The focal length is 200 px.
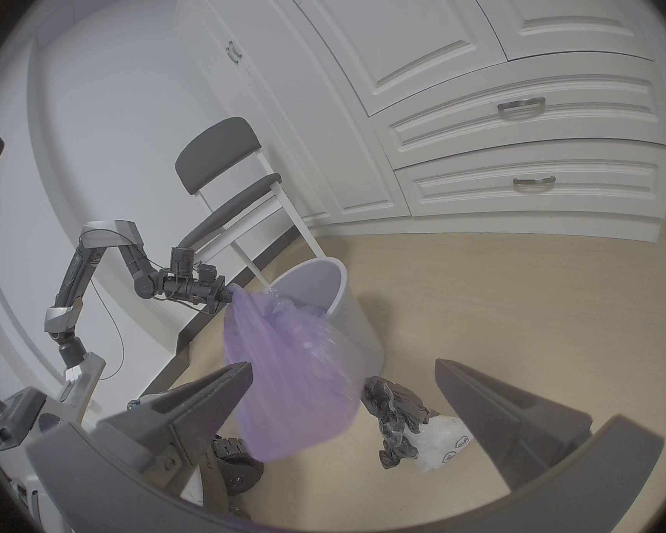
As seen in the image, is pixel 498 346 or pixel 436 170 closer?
pixel 498 346

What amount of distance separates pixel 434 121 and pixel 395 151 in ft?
0.505

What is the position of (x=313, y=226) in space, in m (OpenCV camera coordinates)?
(-0.119, -0.249, 1.225)

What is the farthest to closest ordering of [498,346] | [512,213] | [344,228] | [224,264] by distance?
[224,264] > [344,228] > [512,213] > [498,346]

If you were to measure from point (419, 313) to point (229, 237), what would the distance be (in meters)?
0.559

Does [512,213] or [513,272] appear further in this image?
[512,213]

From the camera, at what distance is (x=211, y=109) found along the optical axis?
887mm

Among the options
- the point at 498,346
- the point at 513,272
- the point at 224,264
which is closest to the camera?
the point at 498,346

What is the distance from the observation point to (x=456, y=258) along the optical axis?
0.522m

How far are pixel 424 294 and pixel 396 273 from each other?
143 millimetres

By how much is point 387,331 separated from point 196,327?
123.0cm

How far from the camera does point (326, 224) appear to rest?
3.655ft

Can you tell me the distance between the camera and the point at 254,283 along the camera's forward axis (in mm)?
1256

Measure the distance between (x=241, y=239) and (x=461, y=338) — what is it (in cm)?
132.1

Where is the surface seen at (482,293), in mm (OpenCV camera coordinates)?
(348, 65, 394)

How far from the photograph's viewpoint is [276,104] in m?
0.669

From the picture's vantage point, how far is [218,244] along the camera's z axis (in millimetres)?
537

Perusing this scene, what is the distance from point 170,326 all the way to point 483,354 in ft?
4.867

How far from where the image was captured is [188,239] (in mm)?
499

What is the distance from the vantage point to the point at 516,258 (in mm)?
398

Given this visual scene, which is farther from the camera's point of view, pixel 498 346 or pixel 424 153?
pixel 424 153

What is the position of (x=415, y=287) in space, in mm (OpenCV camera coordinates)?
(233, 59, 533)

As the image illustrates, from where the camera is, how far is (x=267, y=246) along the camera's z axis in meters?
1.391
